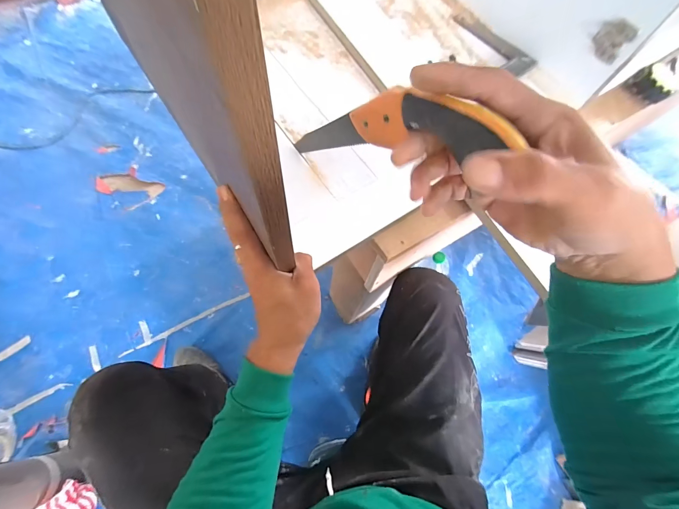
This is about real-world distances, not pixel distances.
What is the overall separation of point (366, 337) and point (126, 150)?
115.0 cm

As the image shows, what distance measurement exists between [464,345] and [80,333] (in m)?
1.09

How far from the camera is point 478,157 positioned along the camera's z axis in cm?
16.8

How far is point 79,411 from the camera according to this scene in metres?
0.41

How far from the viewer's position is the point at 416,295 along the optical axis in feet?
1.82

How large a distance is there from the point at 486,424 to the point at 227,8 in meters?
1.12

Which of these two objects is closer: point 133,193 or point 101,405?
point 101,405

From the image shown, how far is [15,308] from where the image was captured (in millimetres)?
962

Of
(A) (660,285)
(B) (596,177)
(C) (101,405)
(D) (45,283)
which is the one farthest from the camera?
(D) (45,283)

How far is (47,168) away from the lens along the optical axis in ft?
3.87

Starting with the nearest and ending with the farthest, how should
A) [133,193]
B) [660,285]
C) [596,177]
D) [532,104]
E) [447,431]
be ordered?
[596,177]
[532,104]
[660,285]
[447,431]
[133,193]

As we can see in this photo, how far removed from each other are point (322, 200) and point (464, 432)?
16.49 inches

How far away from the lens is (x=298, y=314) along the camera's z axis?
1.112 ft

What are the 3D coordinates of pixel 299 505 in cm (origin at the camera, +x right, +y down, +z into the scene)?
(-5.9, 37.2, 46.8)

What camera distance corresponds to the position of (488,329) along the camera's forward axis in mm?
1033

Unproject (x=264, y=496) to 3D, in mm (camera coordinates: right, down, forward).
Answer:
(-78, 253, 330)

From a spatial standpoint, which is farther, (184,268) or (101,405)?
(184,268)

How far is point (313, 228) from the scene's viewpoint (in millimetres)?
428

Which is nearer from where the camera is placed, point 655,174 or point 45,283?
point 45,283

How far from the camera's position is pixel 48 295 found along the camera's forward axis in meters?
1.00

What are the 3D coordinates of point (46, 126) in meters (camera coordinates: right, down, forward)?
(-1.171, -0.512, 1.263)

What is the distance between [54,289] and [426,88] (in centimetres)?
127.7

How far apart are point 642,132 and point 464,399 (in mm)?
1614
